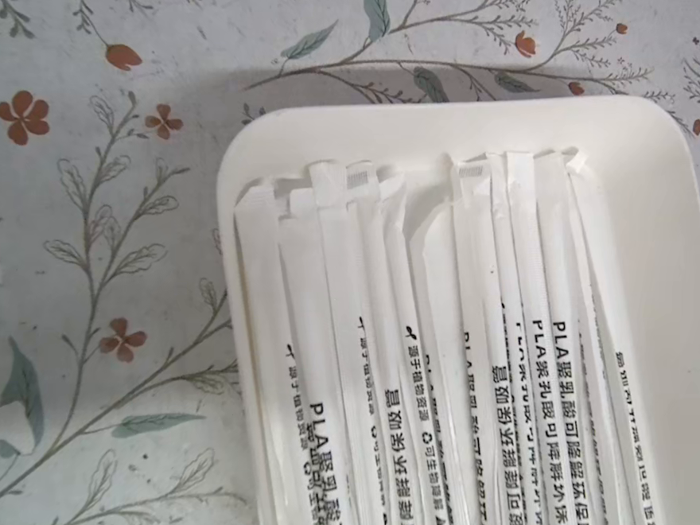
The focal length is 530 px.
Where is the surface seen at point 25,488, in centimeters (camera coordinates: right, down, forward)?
(-10.2, 6.7, 17.0)

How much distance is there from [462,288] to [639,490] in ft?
0.361

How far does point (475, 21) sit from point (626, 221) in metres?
0.107

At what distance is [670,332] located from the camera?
216 mm

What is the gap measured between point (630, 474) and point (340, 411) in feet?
0.424

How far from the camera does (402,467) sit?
18.9cm

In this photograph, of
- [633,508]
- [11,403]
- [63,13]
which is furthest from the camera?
[633,508]

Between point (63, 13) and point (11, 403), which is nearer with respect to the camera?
point (11, 403)

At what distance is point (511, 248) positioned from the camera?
0.216 meters

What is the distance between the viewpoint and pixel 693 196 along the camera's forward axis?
20.6 cm

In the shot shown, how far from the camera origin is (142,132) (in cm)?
19.7

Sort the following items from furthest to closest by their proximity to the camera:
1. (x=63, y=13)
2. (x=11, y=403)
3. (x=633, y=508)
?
(x=633, y=508), (x=63, y=13), (x=11, y=403)

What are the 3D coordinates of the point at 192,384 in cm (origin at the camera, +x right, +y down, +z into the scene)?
(-5.5, 4.0, 18.8)

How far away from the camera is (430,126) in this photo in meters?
0.190

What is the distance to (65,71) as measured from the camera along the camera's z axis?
0.193 meters

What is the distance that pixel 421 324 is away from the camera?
7.99 inches

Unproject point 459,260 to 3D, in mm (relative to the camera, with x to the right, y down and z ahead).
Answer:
(43, 0, 208)

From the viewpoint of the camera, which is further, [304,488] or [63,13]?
[63,13]

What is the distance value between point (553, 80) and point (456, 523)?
0.186 m

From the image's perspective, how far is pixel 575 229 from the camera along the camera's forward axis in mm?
226

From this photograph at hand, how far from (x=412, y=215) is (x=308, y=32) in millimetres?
82

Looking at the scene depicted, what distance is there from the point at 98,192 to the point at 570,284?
18.6cm

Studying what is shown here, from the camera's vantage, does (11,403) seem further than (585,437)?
No
